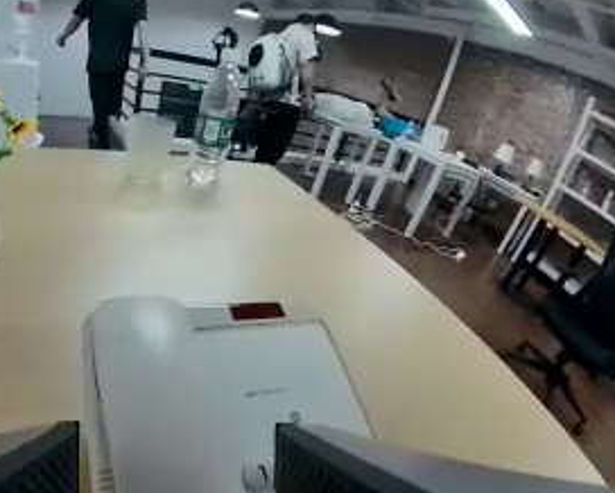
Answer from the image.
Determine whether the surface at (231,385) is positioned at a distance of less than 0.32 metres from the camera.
Yes.
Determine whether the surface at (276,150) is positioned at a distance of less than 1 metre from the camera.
No.
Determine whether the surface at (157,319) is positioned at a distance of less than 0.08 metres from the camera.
No.
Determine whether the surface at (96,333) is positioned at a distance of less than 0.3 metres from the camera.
Yes.
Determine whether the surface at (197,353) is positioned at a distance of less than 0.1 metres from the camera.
No.
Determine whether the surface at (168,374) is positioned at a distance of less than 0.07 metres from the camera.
No.
